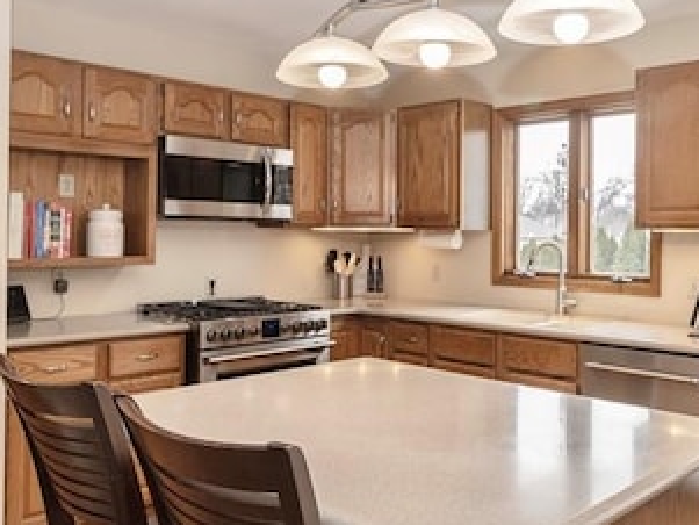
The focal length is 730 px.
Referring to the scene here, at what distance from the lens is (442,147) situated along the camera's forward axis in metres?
4.33

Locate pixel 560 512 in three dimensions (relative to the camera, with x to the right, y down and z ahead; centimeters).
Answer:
(34, 40, 115)

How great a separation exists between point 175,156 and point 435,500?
312 cm

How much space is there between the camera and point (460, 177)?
424cm

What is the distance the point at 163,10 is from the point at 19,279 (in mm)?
1536

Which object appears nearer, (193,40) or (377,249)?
(193,40)

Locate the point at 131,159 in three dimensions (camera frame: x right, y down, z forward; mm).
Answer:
(-1140, -561, 4149)

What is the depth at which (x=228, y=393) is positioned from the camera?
6.99 feet

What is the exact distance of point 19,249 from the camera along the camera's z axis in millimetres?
3678

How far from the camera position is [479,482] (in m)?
1.32

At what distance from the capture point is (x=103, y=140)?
12.5 feet

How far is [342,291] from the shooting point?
5.01 metres

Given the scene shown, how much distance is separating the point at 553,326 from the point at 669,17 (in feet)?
5.54

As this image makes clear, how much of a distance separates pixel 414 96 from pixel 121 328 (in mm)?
2477

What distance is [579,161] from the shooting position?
13.3 feet

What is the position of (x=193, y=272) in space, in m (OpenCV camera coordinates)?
(-0.89, 0.06, 4.52)

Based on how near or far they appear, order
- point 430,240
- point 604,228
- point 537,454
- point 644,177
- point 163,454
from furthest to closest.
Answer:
point 430,240
point 604,228
point 644,177
point 537,454
point 163,454

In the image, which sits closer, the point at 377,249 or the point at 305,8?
the point at 305,8

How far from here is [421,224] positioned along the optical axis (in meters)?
4.48

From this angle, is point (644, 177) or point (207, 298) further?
point (207, 298)

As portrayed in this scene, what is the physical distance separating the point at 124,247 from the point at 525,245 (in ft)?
7.47

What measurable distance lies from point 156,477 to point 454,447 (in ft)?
1.95

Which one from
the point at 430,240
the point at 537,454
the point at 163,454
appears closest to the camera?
the point at 163,454
